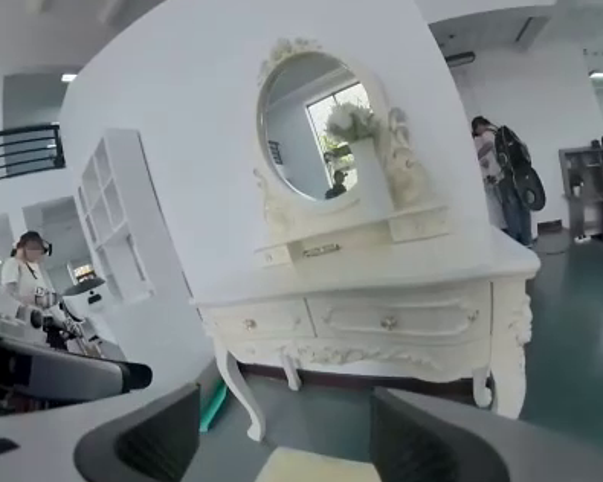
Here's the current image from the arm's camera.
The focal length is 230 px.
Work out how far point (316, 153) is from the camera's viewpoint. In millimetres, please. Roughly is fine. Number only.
869
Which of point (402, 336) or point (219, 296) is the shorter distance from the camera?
point (402, 336)
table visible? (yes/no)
Yes.
